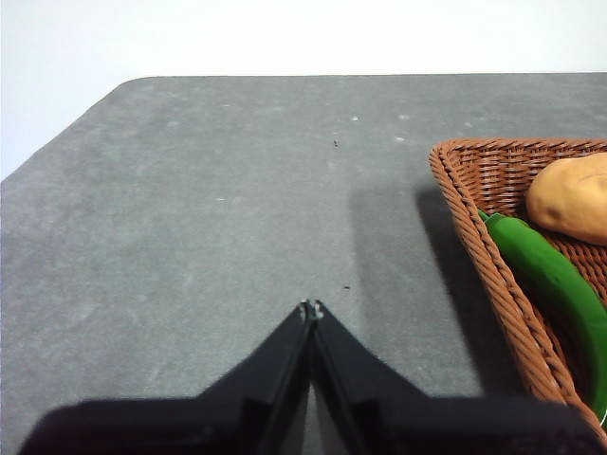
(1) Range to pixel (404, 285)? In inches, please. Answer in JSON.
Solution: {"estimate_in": 11.9}
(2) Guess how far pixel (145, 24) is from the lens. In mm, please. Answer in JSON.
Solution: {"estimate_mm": 680}
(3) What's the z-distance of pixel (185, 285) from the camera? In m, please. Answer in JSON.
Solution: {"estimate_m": 0.304}
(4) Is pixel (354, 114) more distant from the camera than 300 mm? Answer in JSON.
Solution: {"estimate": true}
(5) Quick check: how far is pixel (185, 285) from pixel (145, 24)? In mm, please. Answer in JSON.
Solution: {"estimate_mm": 548}
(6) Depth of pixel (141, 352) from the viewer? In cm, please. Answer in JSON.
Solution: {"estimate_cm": 25.7}
